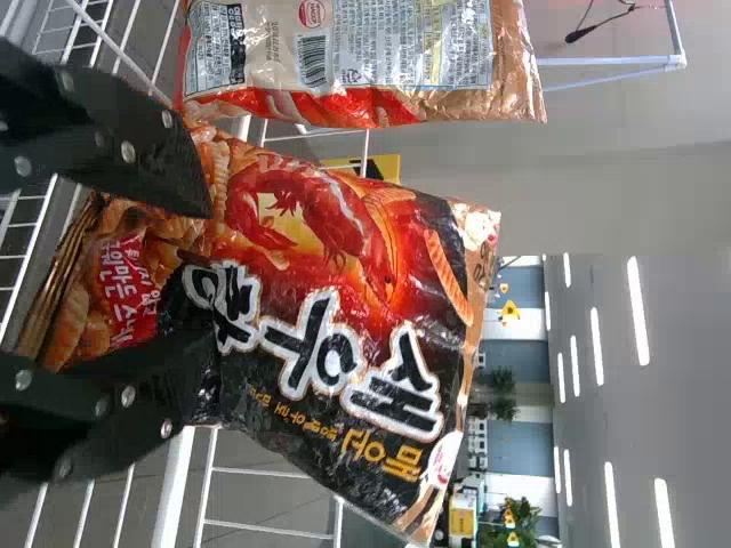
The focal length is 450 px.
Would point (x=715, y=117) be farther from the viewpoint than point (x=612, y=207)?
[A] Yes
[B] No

B

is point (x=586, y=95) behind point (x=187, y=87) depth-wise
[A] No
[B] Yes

B

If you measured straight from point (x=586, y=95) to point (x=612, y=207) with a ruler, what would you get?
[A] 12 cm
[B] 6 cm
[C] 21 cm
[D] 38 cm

D

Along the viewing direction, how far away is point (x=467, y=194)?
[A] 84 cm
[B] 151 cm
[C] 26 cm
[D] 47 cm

B

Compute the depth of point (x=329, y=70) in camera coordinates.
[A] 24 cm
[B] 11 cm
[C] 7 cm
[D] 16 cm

A

